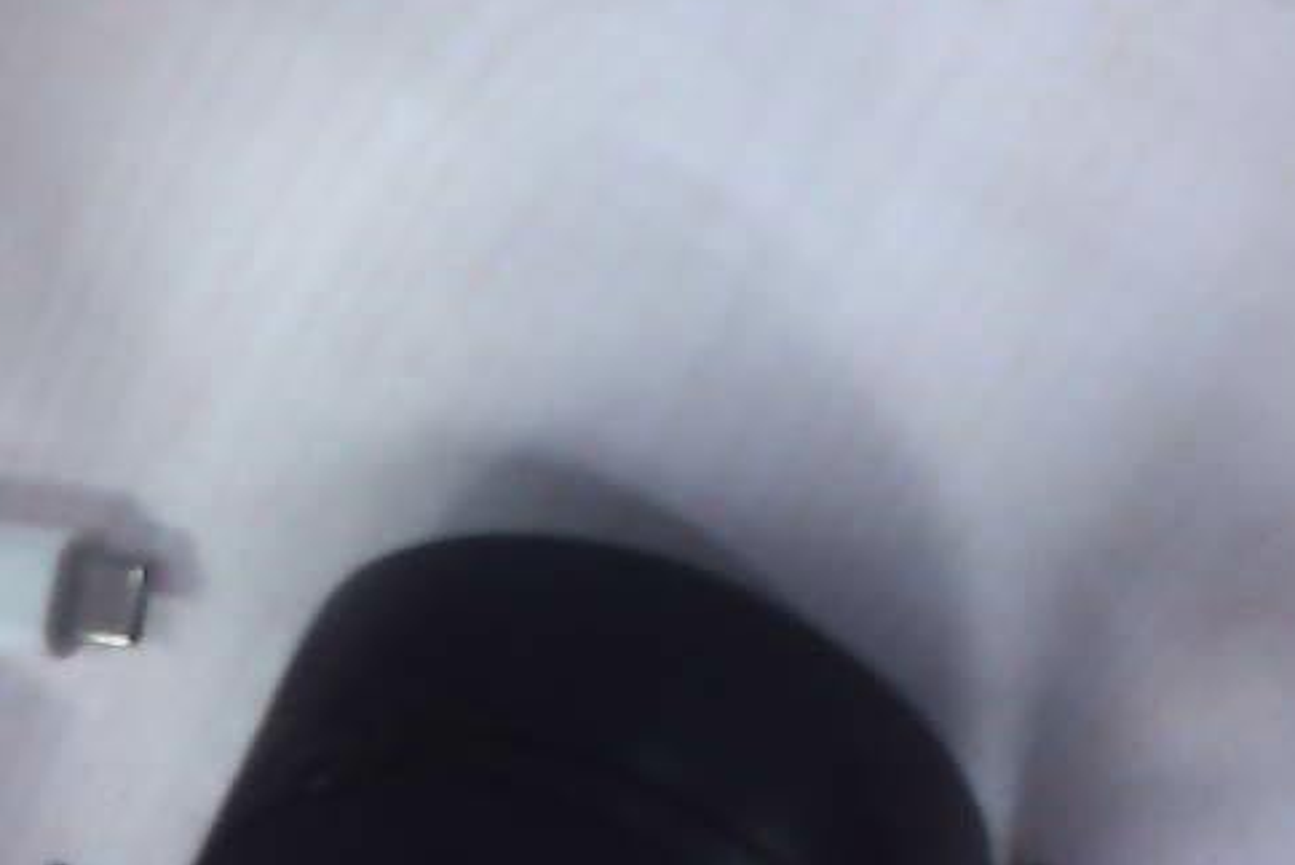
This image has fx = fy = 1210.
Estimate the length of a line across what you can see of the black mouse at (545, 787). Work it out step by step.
True size ≈ 5.6 cm
Opposite edges: (234, 787), (967, 787)
Size in the image = 967 - 234 = 733 px
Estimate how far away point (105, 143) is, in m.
0.11
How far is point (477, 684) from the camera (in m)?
0.09
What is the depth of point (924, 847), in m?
0.09
